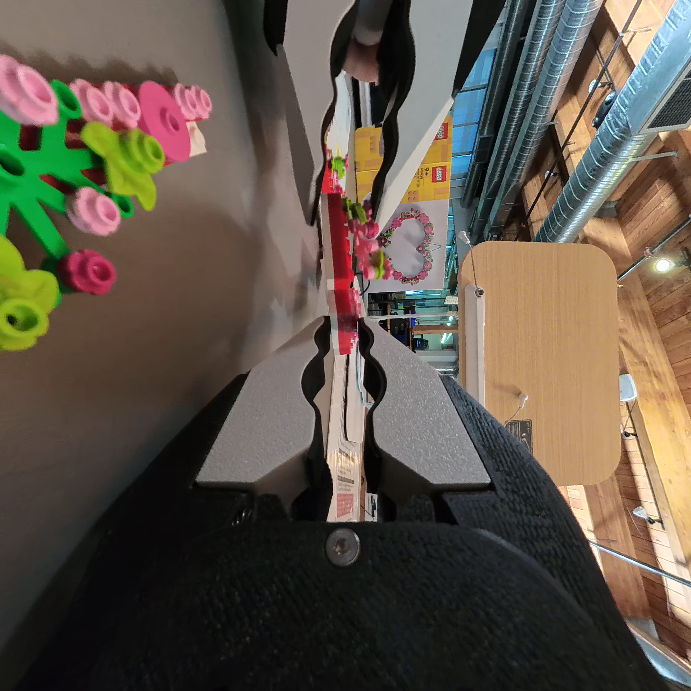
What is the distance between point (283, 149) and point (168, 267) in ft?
0.42

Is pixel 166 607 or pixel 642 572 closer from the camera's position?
pixel 166 607

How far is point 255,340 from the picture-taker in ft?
0.44

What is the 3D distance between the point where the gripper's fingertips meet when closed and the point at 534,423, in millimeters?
382

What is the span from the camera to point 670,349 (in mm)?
2840

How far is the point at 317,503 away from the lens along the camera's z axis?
0.589ft

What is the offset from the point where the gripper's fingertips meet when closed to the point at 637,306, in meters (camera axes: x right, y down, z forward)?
(3.109, -0.402, 2.933)

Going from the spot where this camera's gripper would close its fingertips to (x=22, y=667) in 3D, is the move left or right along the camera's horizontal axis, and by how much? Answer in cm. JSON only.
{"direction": "left", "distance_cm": 5.7}

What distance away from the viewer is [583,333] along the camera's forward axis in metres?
0.41

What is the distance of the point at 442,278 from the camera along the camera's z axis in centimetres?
49.2

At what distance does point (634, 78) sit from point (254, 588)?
357.3cm

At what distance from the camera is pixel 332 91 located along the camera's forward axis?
11.7 centimetres

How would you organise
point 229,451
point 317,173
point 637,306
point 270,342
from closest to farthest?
point 229,451, point 317,173, point 270,342, point 637,306

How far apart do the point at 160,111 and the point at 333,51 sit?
0.09 metres

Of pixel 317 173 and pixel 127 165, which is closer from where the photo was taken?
pixel 127 165

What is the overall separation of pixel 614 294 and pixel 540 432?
0.750 ft

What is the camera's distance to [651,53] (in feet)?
6.47

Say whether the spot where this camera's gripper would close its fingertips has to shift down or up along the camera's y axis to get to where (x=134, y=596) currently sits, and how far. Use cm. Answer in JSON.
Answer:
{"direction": "down", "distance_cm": 5.2}

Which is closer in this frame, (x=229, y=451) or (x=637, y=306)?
(x=229, y=451)

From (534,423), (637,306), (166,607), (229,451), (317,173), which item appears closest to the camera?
(166,607)

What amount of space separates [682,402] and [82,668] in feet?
13.66

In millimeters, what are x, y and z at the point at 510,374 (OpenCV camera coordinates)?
(229, 41, 401)

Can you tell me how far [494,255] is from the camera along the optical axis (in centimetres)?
40.1

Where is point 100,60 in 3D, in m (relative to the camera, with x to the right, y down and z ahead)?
(-0.056, -0.065, 0.066)

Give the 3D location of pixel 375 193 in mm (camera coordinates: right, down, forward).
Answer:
(14, -70, 133)

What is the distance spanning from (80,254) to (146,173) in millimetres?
26

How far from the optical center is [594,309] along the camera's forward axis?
16.37 inches
